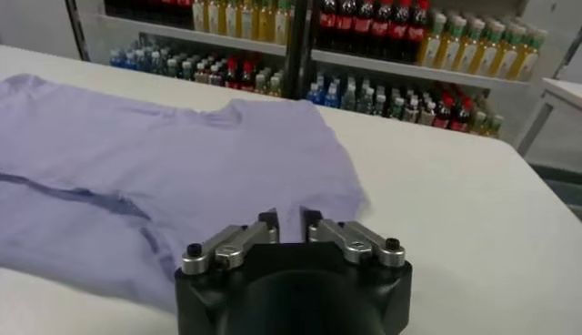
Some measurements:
(1) Along the viewing direction, how far away is the spot at column 141, row 145, in centimetres? Answer in JSON.
Solution: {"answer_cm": 38.8}
(2) Looking at this photo, is the spot at column 454, row 285 or the spot at column 29, row 153 farther from where the picture was taken? Answer in JSON.
Solution: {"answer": "spot at column 29, row 153"}
(3) For this image, is the spot at column 94, row 279 less than 37 cm away from the camera? Answer in JSON.
Solution: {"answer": true}
(4) From where this photo was taken, how far away is the spot at column 561, row 40, in centimetres? Answer in JSON.
Solution: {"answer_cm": 108.7}
(5) Report the point-to-point distance between the spot at column 94, row 279 and the spot at column 141, row 145. Report lengths in centimetres. Answer in JSON.
Solution: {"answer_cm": 20.3}
(6) 55 cm: is the spot at column 505, row 285 farther than that from the camera? Answer in JSON.
Solution: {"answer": false}
(7) What's the distance between the spot at column 125, row 23 and the spot at column 29, row 153, in centimetres? Answer in JSON.
Solution: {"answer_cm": 125.8}
(8) Estimate depth: the spot at column 125, row 23. Report lengths in centimetres. Answer in JSON.
Solution: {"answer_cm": 133.4}
